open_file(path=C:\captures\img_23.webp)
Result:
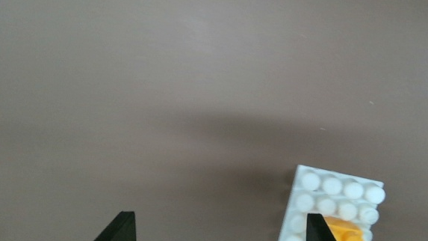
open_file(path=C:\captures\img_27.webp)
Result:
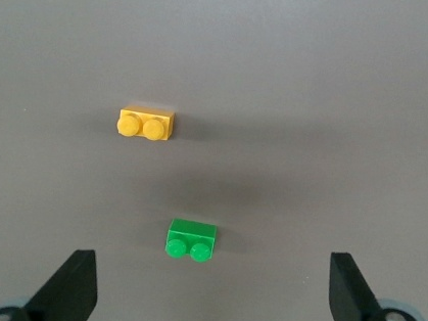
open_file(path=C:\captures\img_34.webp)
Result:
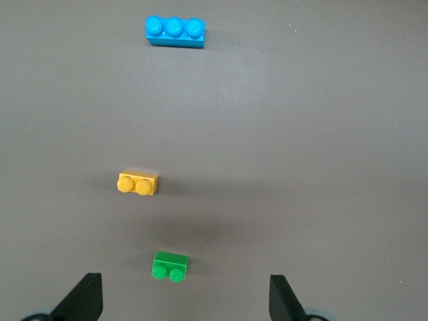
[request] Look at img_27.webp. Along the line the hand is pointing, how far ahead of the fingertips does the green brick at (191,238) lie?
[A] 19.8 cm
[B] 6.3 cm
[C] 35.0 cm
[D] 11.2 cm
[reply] [C]
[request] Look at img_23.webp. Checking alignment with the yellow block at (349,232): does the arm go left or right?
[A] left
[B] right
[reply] [B]
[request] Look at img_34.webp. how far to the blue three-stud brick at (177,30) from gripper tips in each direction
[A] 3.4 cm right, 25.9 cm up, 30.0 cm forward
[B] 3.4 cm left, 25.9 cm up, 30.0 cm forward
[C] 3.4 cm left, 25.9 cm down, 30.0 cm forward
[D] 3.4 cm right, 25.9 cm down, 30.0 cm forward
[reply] [B]
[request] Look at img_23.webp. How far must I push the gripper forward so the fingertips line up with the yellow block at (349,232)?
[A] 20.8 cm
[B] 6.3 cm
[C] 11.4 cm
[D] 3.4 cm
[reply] [A]
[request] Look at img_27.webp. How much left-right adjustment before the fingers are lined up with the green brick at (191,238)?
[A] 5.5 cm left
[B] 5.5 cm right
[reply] [A]
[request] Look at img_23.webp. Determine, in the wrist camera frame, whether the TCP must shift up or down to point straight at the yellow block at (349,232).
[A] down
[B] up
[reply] [A]
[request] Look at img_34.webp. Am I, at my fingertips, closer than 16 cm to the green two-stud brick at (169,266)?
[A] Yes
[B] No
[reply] [B]
